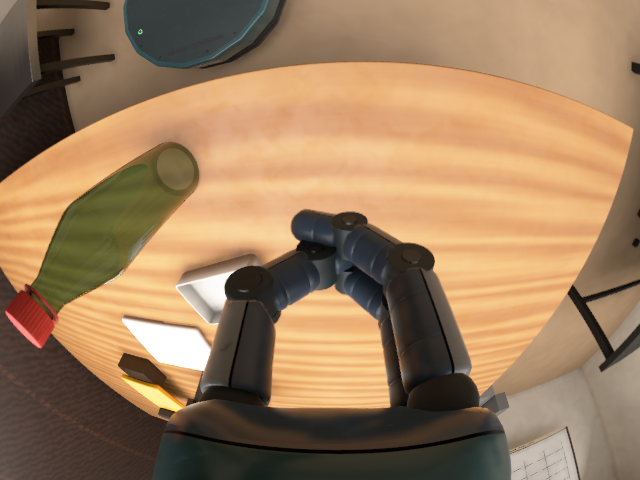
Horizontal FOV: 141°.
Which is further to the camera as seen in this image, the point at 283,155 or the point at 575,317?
the point at 575,317

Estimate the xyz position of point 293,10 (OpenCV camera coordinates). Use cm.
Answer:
(-9.2, -79.7, 65.2)

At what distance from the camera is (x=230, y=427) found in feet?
0.12

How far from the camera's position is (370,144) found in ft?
0.75

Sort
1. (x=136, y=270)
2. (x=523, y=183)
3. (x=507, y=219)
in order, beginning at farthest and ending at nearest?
(x=136, y=270), (x=507, y=219), (x=523, y=183)

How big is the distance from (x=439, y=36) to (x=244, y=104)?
2.998ft

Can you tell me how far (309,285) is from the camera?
9.1 centimetres

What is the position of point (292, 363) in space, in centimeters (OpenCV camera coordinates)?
(-5.5, 24.6, 47.8)

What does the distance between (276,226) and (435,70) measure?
0.23m

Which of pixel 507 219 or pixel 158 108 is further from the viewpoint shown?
pixel 507 219

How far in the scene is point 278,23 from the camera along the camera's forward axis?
683 mm

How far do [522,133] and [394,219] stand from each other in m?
0.18

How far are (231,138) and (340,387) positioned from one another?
1.847 ft

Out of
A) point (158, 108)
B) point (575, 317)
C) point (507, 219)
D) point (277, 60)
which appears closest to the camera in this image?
point (158, 108)

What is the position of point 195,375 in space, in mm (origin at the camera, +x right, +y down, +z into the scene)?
(-334, 363, 577)

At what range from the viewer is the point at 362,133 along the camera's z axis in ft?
0.73

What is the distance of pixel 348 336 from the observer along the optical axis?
41.0 centimetres

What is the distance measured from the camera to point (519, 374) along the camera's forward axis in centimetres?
233.1

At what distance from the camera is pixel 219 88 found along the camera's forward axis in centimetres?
20.0

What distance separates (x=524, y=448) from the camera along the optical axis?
1.90 meters

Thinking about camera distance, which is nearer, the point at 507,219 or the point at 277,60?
the point at 507,219

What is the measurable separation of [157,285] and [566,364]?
499.5 cm

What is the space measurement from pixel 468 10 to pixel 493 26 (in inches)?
4.76
